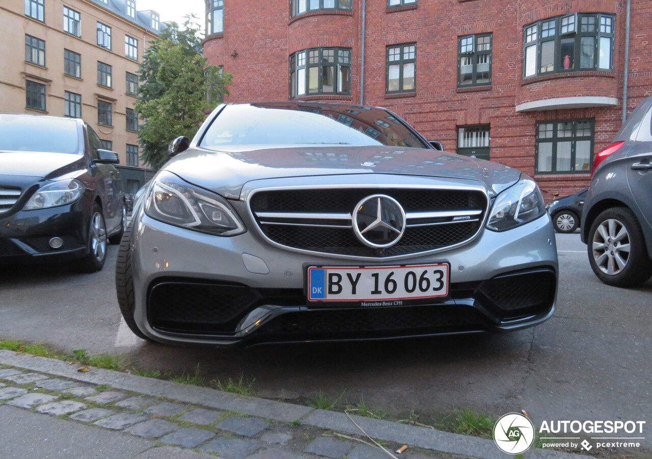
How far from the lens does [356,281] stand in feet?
7.89

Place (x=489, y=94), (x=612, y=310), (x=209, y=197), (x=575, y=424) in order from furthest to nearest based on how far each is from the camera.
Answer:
(x=489, y=94)
(x=612, y=310)
(x=209, y=197)
(x=575, y=424)

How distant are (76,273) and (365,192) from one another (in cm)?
416

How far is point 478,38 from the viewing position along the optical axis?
66.6 ft

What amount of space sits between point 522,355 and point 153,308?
184 centimetres

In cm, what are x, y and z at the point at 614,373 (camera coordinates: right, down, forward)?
(134, 67, 266)

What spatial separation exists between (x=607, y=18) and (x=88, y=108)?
33.1 m

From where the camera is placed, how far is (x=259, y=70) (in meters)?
24.5

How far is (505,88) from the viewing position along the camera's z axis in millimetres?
19922

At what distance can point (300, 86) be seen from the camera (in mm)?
22906

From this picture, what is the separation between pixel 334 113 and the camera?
4.22m

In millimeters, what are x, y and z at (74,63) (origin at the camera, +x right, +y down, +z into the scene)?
(-16786, -11071, 38281)

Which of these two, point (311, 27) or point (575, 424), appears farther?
point (311, 27)

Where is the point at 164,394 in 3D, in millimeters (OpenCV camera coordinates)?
(-683, 698, 2420)

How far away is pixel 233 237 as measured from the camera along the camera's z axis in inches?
96.0

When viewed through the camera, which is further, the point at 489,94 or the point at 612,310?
the point at 489,94

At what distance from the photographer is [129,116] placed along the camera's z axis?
43.4 m

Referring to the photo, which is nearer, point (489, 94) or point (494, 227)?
point (494, 227)

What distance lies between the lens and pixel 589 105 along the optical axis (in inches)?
716

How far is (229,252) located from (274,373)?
27.7 inches

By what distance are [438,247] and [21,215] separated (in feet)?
12.2

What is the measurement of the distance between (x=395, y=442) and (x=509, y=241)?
3.70ft

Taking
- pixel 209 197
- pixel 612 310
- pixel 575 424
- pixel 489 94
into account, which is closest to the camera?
pixel 575 424
